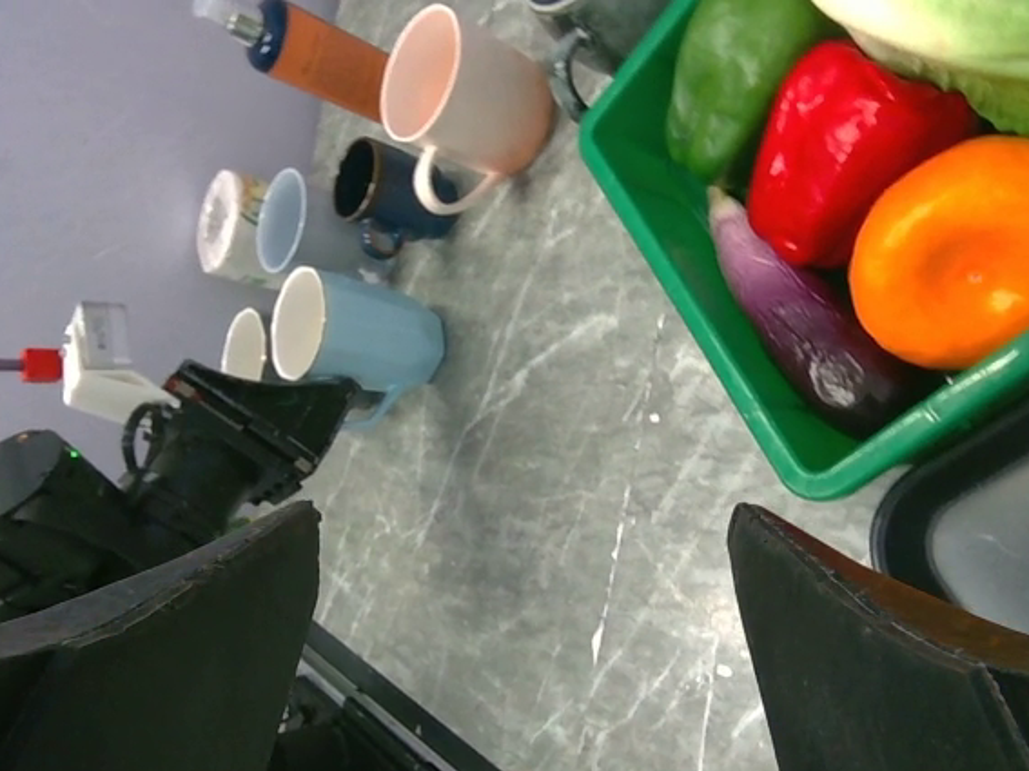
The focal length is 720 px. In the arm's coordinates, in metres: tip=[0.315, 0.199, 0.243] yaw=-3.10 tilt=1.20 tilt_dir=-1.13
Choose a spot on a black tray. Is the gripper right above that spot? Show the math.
Black tray: at (1000, 527)
Spot straight below the gripper: (915, 531)
Error right in the image ~ 0.029 m
Error up in the image ~ 0.002 m
Image right, in the arm's axes = (cos(yaw), sin(yaw)) = (cos(-3.10), sin(-3.10)) = (-0.999, -0.042)
Image up, in the arm's axes = (-sin(yaw), cos(yaw)) = (0.042, -0.999)
Move = error right * image right + error up * image up = 0.029 * (-0.999, -0.042) + 0.002 * (0.042, -0.999) = (-0.029, -0.003) m
New position = tip + move = (0.315, 0.199) + (-0.029, -0.003) = (0.286, 0.196) m
Length of the move = sqrt((-0.029)**2 + (-0.003)**2) = 0.029 m
Lined up (within 0.02 m)? 0.029 >= 0.02, so no
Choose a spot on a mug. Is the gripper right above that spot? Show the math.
Mug: at (340, 327)
Spot straight below the gripper: (915, 531)
Error right in the image ~ -0.324 m
Error up in the image ~ 0.141 m
Image right, in the arm's axes = (cos(yaw), sin(yaw)) = (cos(-3.10), sin(-3.10)) = (-0.999, -0.042)
Image up, in the arm's axes = (-sin(yaw), cos(yaw)) = (0.042, -0.999)
Move = error right * image right + error up * image up = -0.324 * (-0.999, -0.042) + 0.141 * (0.042, -0.999) = (0.330, -0.127) m
New position = tip + move = (0.315, 0.199) + (0.330, -0.127) = (0.645, 0.072) m
Length of the move = sqrt(0.330**2 + (-0.127)**2) = 0.354 m
Lined up (within 0.02 m)? 0.354 >= 0.02, so no
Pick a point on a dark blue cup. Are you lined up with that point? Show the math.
Dark blue cup: at (376, 198)
Spot straight below the gripper: (915, 531)
Error right in the image ~ -0.322 m
Error up in the image ~ 0.242 m
Image right, in the arm's axes = (cos(yaw), sin(yaw)) = (cos(-3.10), sin(-3.10)) = (-0.999, -0.042)
Image up, in the arm's axes = (-sin(yaw), cos(yaw)) = (0.042, -0.999)
Move = error right * image right + error up * image up = -0.322 * (-0.999, -0.042) + 0.242 * (0.042, -0.999) = (0.332, -0.228) m
New position = tip + move = (0.315, 0.199) + (0.332, -0.228) = (0.647, -0.029) m
Length of the move = sqrt(0.332**2 + (-0.228)**2) = 0.403 m
Lined up (within 0.02 m)? 0.403 >= 0.02, so no
